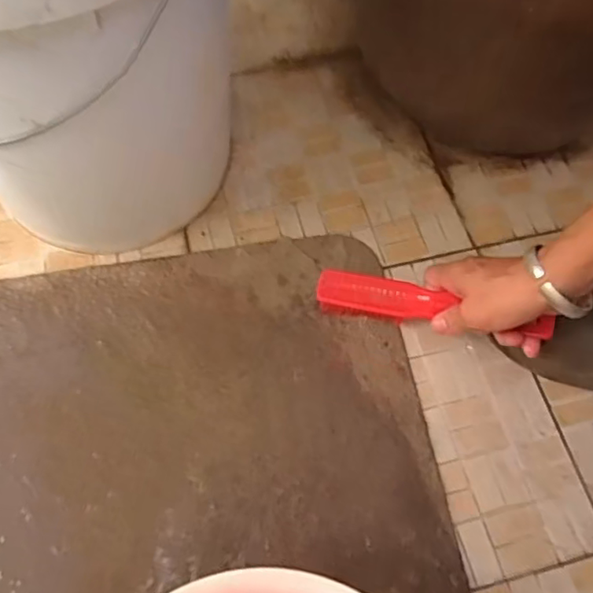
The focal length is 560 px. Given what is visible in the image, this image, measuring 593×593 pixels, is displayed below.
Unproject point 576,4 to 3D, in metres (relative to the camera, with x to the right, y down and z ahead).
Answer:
(0.175, -0.183, 0.350)

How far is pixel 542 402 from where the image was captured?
0.533 metres

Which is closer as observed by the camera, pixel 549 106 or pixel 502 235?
pixel 549 106

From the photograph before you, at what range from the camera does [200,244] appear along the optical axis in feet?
1.906

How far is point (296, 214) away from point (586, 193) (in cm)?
32.0

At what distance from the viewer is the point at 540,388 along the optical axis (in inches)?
21.17

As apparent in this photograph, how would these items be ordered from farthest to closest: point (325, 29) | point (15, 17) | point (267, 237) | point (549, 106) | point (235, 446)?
point (325, 29) → point (267, 237) → point (235, 446) → point (549, 106) → point (15, 17)

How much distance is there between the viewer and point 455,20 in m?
0.406

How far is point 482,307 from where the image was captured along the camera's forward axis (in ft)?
1.492

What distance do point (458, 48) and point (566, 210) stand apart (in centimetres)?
26.8

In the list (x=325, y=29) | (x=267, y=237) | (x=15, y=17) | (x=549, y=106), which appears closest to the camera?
(x=15, y=17)

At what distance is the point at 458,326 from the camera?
504 millimetres

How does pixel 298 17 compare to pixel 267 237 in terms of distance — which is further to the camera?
pixel 298 17

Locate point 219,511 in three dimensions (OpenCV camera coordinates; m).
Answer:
(-0.066, 0.183, 0.484)

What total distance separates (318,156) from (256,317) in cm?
21.1

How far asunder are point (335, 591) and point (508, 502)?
0.200 m

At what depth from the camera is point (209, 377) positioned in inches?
20.66

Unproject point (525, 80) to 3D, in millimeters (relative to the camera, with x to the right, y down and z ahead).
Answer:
(174, -165, 428)

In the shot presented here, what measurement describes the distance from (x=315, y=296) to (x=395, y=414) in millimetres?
134

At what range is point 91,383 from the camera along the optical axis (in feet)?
1.675

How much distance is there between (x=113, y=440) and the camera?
1.627ft

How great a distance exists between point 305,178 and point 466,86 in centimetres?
20.8

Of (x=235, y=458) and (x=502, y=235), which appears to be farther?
(x=502, y=235)
